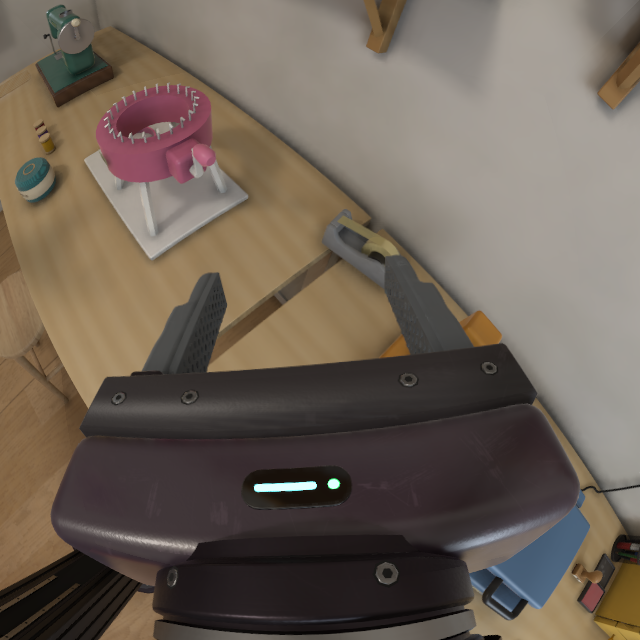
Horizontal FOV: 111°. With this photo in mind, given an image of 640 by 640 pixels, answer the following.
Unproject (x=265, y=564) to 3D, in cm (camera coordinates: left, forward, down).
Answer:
(0.7, 3.5, 3.2)

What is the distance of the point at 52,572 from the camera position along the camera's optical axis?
394 mm

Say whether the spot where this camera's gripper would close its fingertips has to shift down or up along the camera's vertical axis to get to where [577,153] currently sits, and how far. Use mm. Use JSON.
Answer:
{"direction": "up", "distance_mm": 182}

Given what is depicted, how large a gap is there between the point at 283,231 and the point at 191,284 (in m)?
0.192

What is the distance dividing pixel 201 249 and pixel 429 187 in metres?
0.403

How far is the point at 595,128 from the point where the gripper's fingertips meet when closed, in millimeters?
389

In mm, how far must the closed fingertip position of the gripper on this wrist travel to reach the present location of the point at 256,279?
399

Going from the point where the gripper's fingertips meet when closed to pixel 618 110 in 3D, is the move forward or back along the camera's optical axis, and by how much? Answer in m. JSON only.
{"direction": "forward", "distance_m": 0.041}

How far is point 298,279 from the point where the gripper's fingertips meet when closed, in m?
0.974

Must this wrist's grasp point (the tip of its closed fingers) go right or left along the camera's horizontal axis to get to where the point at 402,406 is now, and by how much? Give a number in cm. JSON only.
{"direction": "right", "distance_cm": 2.5}

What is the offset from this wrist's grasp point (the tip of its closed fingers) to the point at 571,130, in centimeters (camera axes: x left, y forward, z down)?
(-30.7, 10.5, -20.5)

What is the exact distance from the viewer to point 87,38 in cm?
51.3

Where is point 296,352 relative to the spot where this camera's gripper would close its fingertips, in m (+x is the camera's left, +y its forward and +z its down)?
(0.029, 0.355, 0.070)

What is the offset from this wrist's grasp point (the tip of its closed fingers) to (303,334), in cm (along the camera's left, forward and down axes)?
(1.8, 36.7, 4.3)

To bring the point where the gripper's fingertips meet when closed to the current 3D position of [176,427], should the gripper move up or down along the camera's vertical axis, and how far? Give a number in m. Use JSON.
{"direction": "down", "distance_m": 0.043}

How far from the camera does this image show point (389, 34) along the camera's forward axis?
33.6cm

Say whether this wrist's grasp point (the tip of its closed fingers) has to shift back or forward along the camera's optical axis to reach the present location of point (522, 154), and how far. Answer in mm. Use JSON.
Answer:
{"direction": "forward", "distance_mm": 179}

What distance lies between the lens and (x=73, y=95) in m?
0.622

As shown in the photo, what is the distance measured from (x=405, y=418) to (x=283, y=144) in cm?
74.2

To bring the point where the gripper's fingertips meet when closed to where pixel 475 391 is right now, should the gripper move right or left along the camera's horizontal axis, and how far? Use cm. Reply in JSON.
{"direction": "right", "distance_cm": 4.3}
